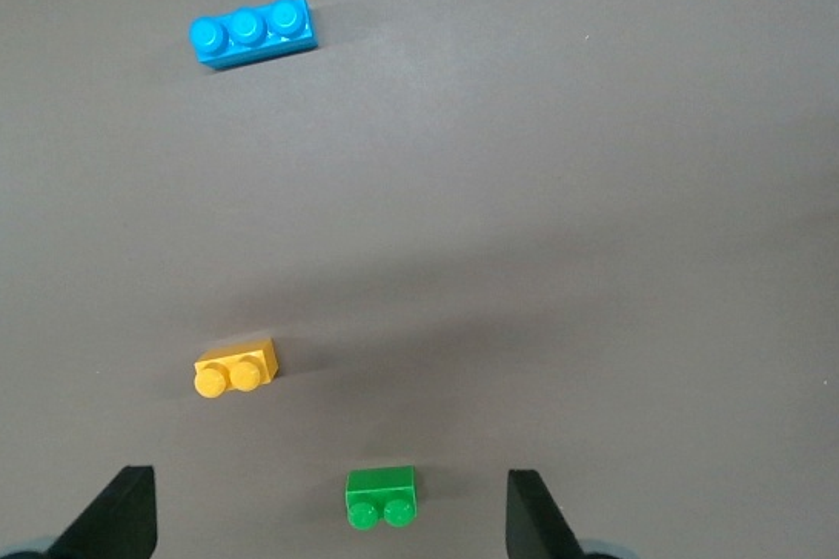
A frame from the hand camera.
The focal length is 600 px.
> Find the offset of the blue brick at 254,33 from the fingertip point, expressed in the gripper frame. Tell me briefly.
That's 81 millimeters to the left, 209 millimeters up and 314 millimeters forward.
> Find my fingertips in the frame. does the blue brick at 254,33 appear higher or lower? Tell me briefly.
The blue brick at 254,33 is higher in the frame.
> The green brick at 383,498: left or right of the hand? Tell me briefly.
right
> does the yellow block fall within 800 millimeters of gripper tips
Yes
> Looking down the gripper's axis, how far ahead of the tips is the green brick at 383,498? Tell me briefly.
353 millimeters.
